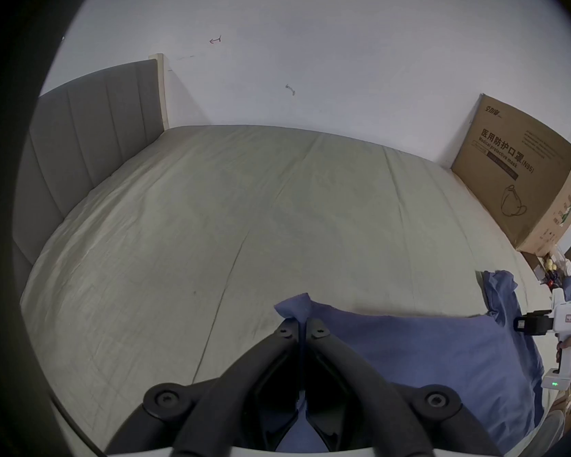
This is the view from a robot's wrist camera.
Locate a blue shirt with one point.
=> column 417, row 356
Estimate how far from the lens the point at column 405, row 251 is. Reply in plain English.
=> 315mm.
